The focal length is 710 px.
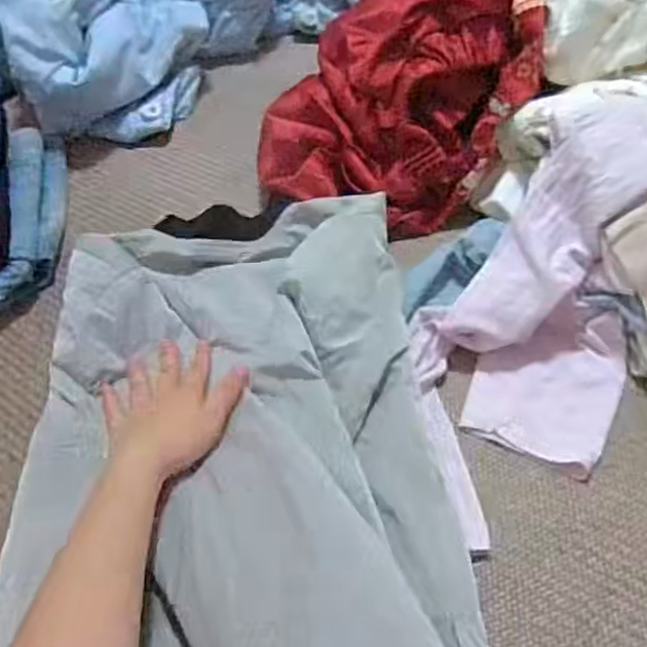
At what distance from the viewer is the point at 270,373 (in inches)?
21.92

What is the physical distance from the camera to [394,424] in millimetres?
518

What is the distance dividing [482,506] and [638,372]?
0.166m

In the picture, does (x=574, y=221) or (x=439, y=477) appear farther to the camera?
(x=574, y=221)

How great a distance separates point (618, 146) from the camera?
0.532 metres

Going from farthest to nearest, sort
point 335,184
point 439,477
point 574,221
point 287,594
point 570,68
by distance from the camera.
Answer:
point 335,184, point 570,68, point 574,221, point 439,477, point 287,594

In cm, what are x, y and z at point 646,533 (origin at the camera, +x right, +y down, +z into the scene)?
(21.2, 13.6, 47.7)

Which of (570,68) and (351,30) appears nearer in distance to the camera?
(570,68)

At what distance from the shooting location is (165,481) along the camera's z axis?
0.525m

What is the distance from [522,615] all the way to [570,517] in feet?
0.247

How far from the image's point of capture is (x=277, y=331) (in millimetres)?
600

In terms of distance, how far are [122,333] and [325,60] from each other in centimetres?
35.7

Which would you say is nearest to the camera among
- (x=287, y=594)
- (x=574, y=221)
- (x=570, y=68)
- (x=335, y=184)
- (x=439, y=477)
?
(x=287, y=594)

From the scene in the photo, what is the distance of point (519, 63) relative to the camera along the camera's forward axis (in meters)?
0.615

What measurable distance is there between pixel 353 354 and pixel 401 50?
1.047ft

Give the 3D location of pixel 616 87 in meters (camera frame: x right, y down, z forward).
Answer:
(0.250, -0.201, 0.581)

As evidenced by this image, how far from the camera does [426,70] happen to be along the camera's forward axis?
66.2cm

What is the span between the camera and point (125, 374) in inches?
24.11

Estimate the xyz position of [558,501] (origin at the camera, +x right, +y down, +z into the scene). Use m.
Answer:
(0.161, 0.121, 0.498)

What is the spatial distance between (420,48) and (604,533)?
1.477 feet

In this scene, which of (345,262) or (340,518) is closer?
(340,518)

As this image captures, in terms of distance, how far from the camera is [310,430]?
51.6 centimetres

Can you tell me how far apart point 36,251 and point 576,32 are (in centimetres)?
55.0
